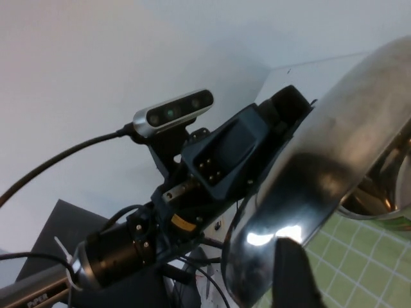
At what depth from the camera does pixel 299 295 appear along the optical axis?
0.083 m

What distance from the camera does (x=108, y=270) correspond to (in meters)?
0.381

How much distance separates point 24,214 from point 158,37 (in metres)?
0.625

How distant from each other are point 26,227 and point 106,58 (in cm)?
55.0

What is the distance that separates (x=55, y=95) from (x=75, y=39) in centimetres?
15.6

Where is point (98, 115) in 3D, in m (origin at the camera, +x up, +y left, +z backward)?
(0.128, 0.287, -1.062)

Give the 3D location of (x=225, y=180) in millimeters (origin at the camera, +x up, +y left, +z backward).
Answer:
(-14, -16, -294)

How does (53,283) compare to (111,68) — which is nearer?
(53,283)

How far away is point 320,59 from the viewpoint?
36.65 inches

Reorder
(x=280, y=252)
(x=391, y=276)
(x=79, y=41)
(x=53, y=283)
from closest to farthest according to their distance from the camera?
(x=280, y=252)
(x=53, y=283)
(x=391, y=276)
(x=79, y=41)

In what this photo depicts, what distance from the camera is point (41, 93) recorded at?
0.987 metres

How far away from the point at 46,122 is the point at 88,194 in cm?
24.4

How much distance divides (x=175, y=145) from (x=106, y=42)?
2.313ft

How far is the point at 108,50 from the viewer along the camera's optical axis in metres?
0.976

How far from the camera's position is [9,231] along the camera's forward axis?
113.6 centimetres

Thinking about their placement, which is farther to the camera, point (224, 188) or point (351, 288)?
point (351, 288)

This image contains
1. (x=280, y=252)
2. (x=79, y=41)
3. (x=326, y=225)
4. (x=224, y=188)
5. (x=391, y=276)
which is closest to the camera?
(x=280, y=252)

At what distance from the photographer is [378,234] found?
0.541 meters

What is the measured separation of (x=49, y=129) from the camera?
1041 millimetres

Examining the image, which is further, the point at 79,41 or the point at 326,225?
the point at 79,41

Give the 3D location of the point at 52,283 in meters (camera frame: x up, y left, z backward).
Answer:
(-0.129, 0.162, -0.420)

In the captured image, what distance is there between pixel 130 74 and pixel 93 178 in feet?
1.057

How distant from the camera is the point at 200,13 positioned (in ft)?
3.279
